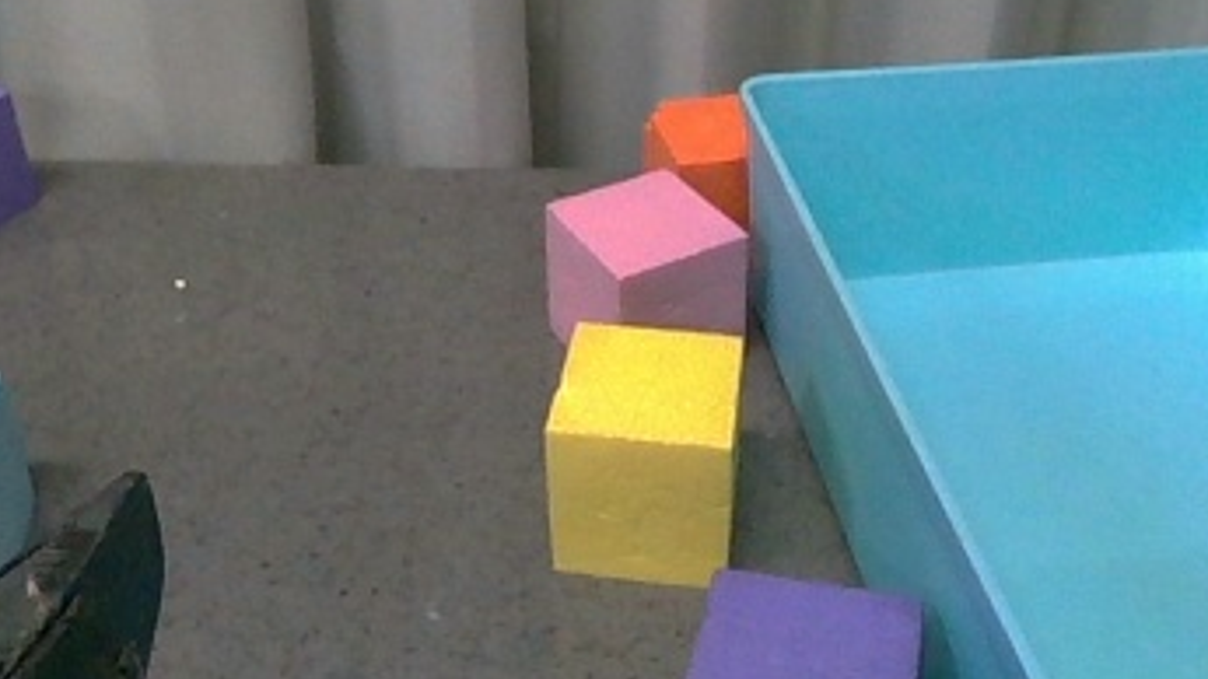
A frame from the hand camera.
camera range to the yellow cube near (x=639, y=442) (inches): 17
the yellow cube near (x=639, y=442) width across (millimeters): 59
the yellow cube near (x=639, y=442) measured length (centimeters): 8
